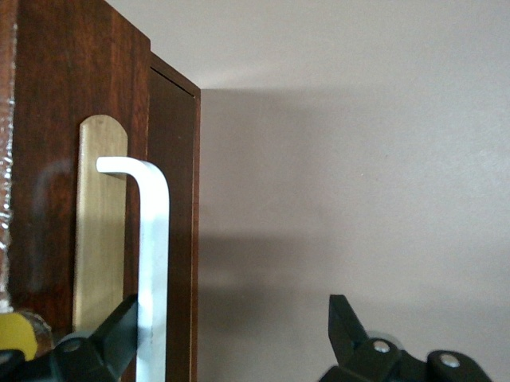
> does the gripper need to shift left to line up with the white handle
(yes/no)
yes
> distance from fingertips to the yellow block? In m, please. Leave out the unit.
0.09
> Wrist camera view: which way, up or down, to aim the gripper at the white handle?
up
